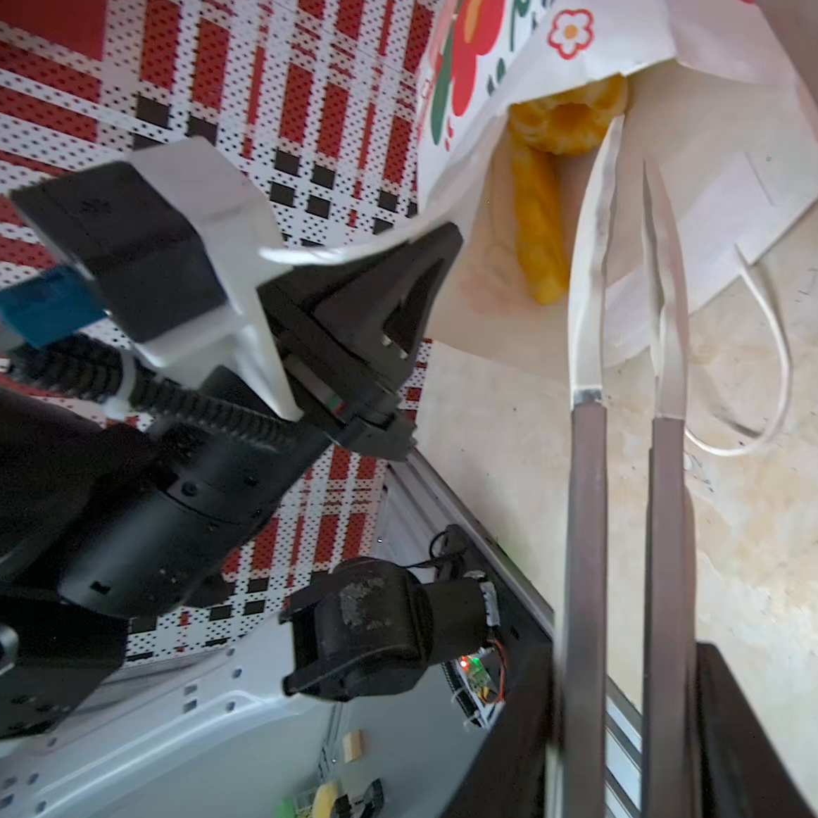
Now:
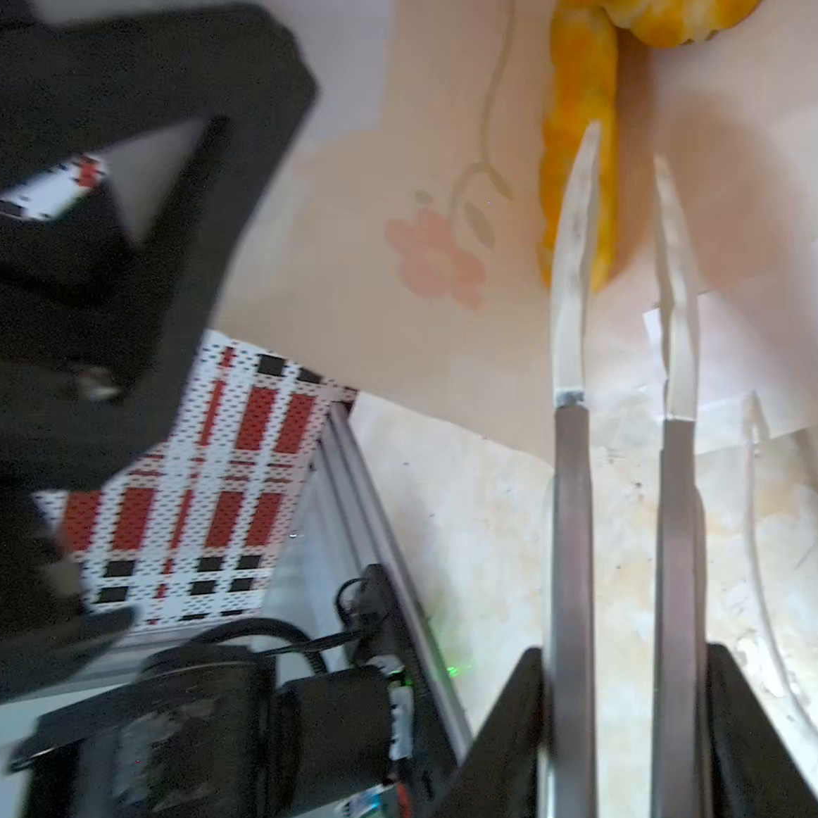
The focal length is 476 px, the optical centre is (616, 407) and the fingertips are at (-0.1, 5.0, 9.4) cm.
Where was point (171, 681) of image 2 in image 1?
[357, 568]
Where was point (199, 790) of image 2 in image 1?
[387, 621]
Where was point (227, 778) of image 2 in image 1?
[400, 618]
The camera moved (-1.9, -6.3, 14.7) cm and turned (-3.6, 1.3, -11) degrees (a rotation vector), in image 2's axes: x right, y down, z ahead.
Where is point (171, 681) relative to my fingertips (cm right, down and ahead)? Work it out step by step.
Same point in image 1: (357, 568)
Lens distortion: small
With the camera's turn undone = (357, 568) rotated by (3.6, -1.3, 11) degrees = (324, 485)
Parallax in y = 485 - 681 = -196 px
Pixels from centre = 485 - 407 = 78 px
Depth = (focal length * move down - pixels from centre * move ahead) / parallax = (476 * (-6.3) - 78 * 14.7) / (-196) = (-2998.8 - 1146.6) / (-196) = -4145.4 / (-196) = 21.1 cm
Right of the camera ≈ -19.8 cm
Down from the camera ≈ 11.4 cm
From the fingertips = (right, down, depth) - fingertips = (-19.8, 11.4, 21.1) - (-0.1, 5.0, 9.4) = (-19.7, 6.4, 11.7) cm
Between the fingers? no
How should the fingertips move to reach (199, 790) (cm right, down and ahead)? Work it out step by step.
Same point in image 1: (387, 621)
Lens distortion: small
With the camera's turn undone = (387, 621) rotated by (3.6, -1.3, 11) degrees = (345, 541)
Parallax in y = 541 - 790 = -249 px
Pixels from centre = 541 - 407 = 134 px
Depth = (focal length * move down - pixels from centre * move ahead) / parallax = (476 * (-6.3) - 134 * 14.7) / (-249) = (-2998.8 - 1969.8) / (-249) = -4968.6 / (-249) = 20.0 cm
Right of the camera ≈ -17.6 cm
Down from the camera ≈ 15.1 cm
From the fingertips = (right, down, depth) - fingertips = (-17.6, 15.1, 20.0) - (-0.1, 5.0, 9.4) = (-17.5, 10.1, 10.6) cm
Between the fingers? no
